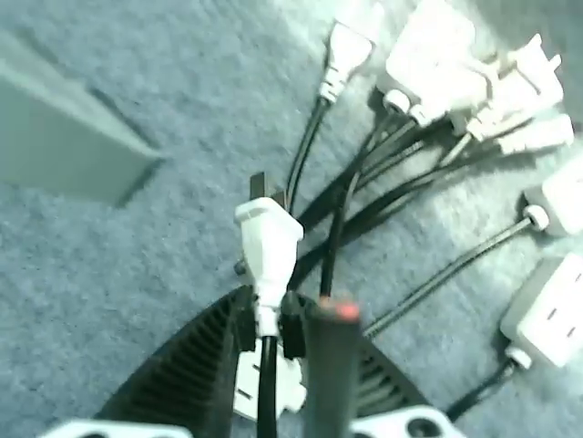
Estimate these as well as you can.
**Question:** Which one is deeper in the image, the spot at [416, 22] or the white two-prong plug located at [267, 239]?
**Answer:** The spot at [416, 22] lies farther out.

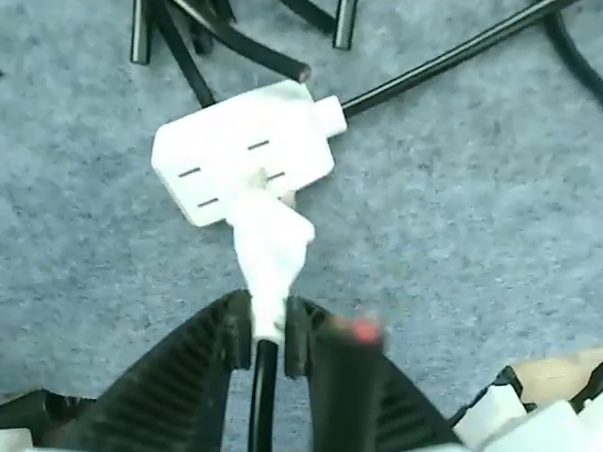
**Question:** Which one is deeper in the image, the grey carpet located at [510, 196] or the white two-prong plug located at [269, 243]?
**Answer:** The grey carpet lies farther out.

